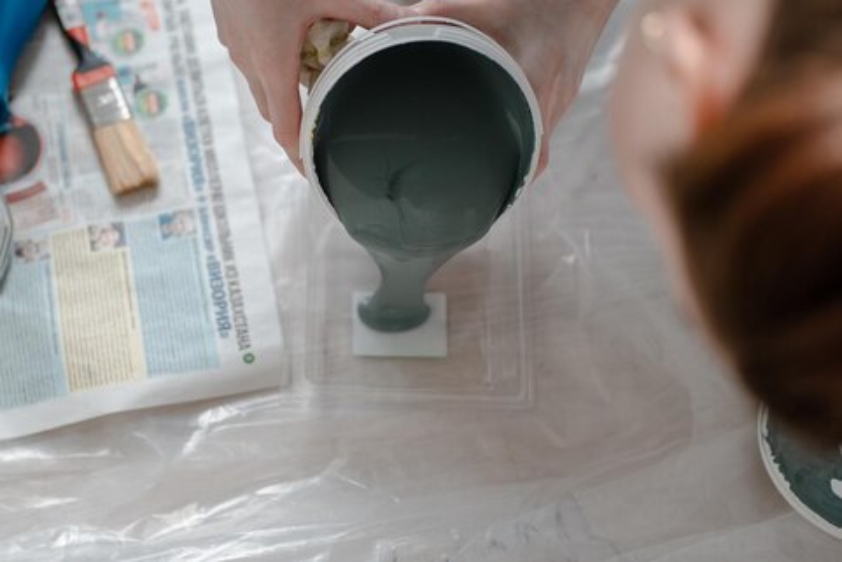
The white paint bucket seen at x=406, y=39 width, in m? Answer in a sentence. The span of the white paint bucket seen at x=406, y=39 from edge to edge is 0.120 meters.
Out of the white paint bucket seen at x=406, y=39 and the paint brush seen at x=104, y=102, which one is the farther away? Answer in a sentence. Of the pair the white paint bucket seen at x=406, y=39 and the paint brush seen at x=104, y=102, the one farther out is the paint brush.
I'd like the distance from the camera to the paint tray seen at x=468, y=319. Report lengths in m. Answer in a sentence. In camera coordinates, the paint tray seen at x=468, y=319 has a depth of 1.201 meters.
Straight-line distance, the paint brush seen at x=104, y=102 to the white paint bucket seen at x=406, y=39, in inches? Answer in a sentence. The straight-line distance between the paint brush seen at x=104, y=102 and the white paint bucket seen at x=406, y=39 is 14.9 inches.
